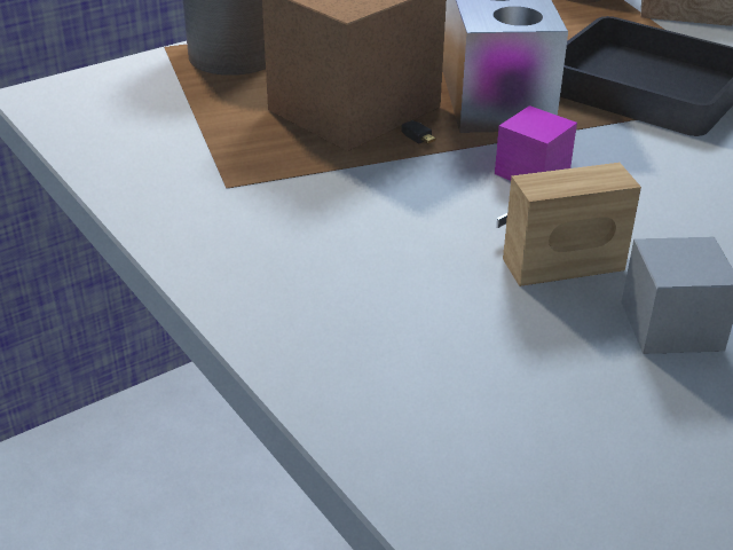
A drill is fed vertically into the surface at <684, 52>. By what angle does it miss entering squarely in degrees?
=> 90
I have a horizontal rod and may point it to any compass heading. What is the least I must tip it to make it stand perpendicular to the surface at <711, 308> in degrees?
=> 0
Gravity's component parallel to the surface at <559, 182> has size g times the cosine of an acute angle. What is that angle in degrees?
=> 90
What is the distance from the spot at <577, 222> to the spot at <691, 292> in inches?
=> 3.3
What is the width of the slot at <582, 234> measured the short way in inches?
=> 0.8
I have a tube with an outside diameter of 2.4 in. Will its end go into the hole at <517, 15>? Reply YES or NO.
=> NO.
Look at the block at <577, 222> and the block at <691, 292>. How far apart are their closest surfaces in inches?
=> 1.1
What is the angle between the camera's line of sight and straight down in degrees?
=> 53
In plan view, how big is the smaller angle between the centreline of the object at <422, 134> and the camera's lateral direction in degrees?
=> 52
